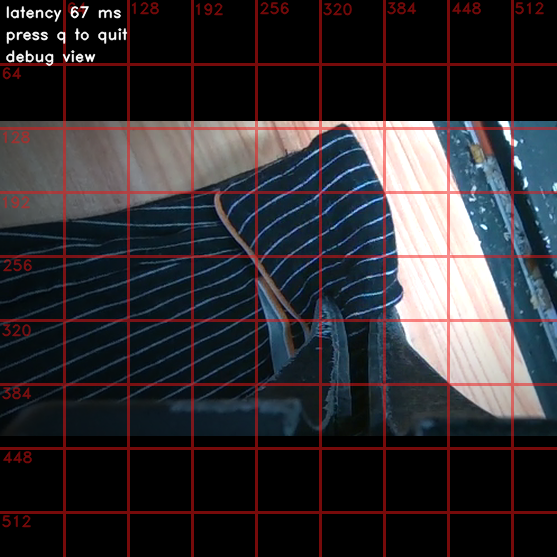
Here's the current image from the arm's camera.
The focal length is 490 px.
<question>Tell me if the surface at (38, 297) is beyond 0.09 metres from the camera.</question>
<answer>Yep.</answer>
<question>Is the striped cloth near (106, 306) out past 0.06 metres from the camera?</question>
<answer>Yep.</answer>
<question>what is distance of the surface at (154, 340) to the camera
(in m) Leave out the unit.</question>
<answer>0.150</answer>
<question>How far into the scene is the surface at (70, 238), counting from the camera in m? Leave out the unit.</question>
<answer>0.146</answer>
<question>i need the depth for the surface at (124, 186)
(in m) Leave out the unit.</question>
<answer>0.155</answer>
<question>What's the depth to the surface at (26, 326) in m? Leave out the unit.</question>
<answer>0.141</answer>
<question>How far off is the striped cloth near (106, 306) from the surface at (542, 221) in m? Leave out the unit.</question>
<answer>0.186</answer>
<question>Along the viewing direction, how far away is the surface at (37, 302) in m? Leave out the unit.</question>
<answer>0.143</answer>
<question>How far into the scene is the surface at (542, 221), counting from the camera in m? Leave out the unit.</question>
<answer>0.211</answer>
